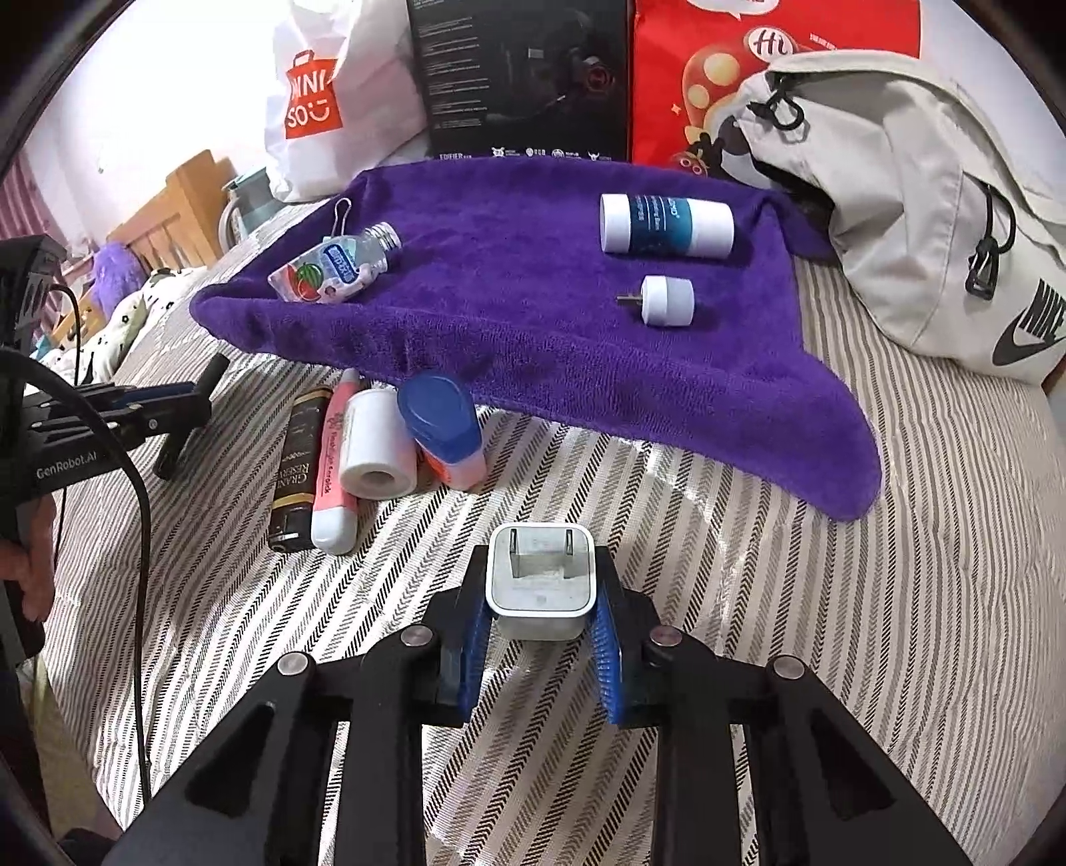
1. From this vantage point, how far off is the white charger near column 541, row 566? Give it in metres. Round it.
That's 0.10 metres.
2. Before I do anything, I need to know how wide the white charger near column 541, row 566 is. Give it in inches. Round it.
Around 1 inch across.
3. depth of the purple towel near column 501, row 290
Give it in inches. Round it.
The purple towel near column 501, row 290 sits about 8 inches away.
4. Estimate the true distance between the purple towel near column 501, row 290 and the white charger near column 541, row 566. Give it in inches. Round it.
Close to 6 inches.
